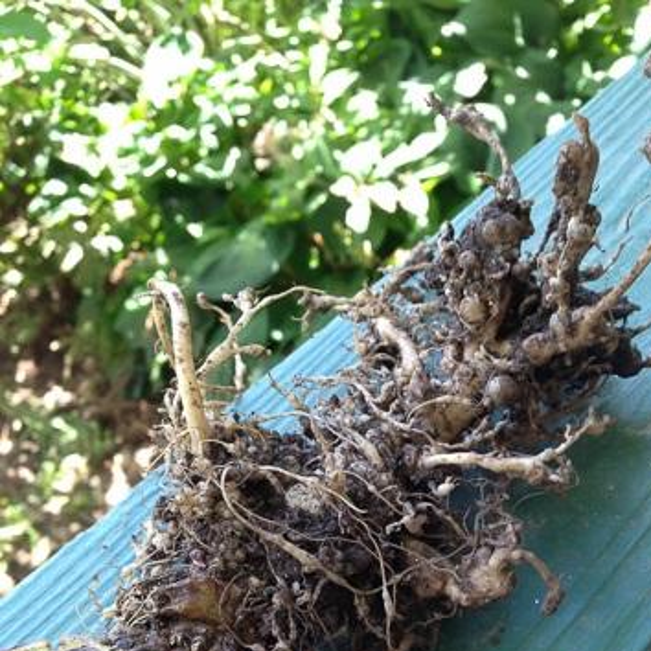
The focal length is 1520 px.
How far does the green leaf located at (239,260) lie from the point of view of this shot in m?
I'd estimate 1.37 m.
